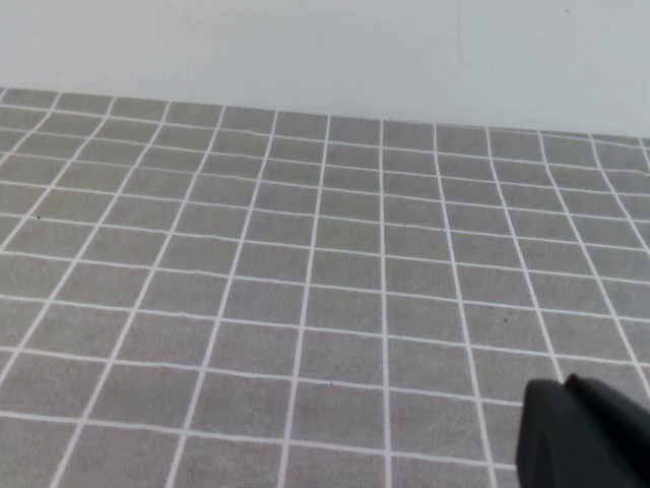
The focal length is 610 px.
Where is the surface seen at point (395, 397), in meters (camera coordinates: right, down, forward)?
(0.024, 0.046, 0.205)

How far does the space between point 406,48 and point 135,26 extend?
14.2 centimetres

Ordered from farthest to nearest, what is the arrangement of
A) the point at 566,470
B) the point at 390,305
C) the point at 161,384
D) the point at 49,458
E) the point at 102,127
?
1. the point at 102,127
2. the point at 390,305
3. the point at 161,384
4. the point at 49,458
5. the point at 566,470

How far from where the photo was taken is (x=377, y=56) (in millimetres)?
331

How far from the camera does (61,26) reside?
0.32 meters

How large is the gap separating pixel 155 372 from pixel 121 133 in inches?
6.33

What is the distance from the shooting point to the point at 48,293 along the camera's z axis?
0.23 m

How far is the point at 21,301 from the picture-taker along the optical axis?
0.22 m

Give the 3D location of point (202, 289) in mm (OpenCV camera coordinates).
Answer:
(-46, 12, 236)

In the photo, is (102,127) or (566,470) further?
(102,127)

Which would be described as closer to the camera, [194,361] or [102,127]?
[194,361]

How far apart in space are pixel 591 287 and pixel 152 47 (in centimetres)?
24.7

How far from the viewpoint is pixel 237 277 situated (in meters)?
0.24

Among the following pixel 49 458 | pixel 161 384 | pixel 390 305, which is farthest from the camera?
pixel 390 305

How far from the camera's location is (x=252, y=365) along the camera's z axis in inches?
8.24

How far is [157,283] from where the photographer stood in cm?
23.6

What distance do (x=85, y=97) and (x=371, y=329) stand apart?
22.2 cm

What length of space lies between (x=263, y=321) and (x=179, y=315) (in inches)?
1.20

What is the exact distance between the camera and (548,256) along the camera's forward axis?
0.892 ft

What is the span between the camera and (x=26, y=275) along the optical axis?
9.15 inches

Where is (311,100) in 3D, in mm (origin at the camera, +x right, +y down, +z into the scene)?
(-7, -88, 347)

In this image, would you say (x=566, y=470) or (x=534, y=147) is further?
(x=534, y=147)

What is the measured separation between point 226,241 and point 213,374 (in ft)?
0.23
